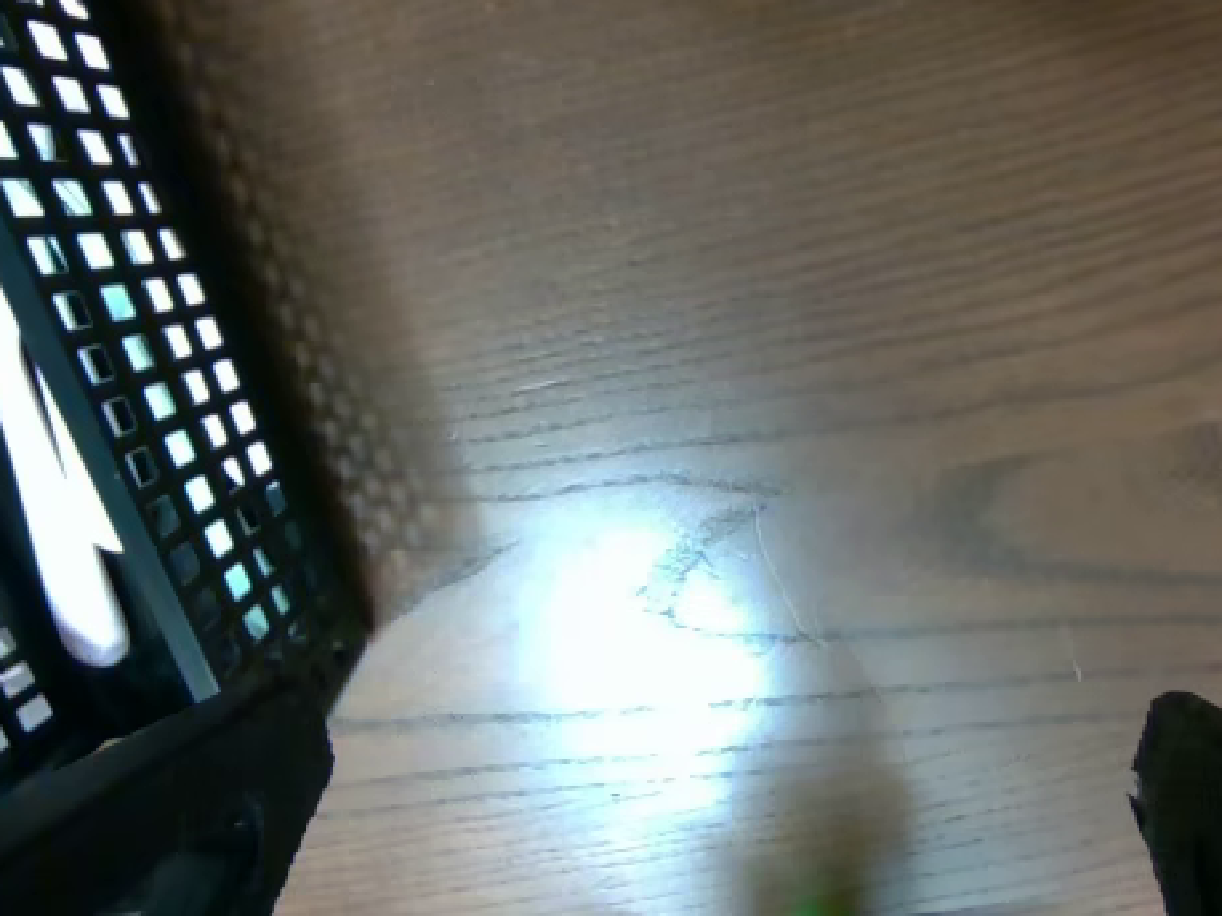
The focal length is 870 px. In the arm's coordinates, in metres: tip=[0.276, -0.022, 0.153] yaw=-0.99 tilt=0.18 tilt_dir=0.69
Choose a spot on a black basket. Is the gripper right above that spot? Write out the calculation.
Black basket: pixel (25, 99)
Where the gripper would land: (739, 412)
Offset right in the image: about -0.155 m
Offset up in the image: about 0.081 m
Image right, in the arm's axes = (cos(yaw), sin(yaw)) = (cos(-0.99), sin(-0.99)) = (0.549, -0.836)
Image up, in the arm's axes = (-sin(yaw), cos(yaw)) = (0.836, 0.549)
Move = offset right * image right + offset up * image up = -0.155 * (0.549, -0.836) + 0.081 * (0.836, 0.549) = (-0.017, 0.174) m
Goal = tip + move = (0.276, -0.022) + (-0.017, 0.174) = (0.259, 0.152) m
Length of the move = sqrt((-0.017)^2 + 0.174^2) = 0.175 m
Lined up (within 0.02 m)? 0.175 >= 0.02, so no
